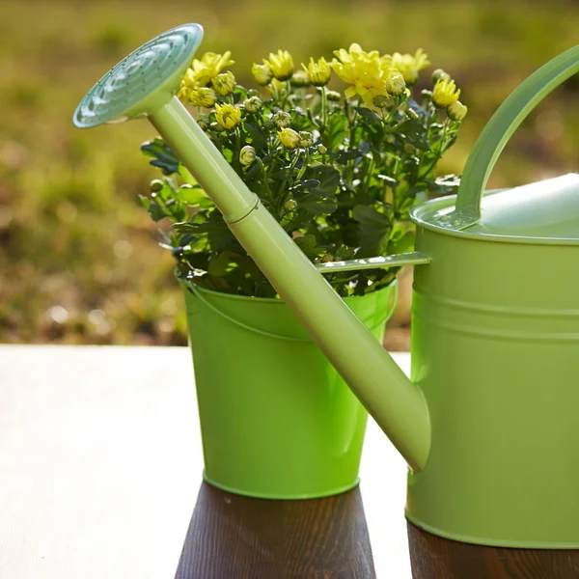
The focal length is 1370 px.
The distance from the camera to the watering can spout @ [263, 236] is 88 cm.
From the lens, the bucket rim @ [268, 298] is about 96 cm away.
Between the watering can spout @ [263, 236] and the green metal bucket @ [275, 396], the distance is 15 cm.
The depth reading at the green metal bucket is 98 cm.
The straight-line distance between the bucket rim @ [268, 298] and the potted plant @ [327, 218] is 10 cm.
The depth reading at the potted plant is 102 cm.
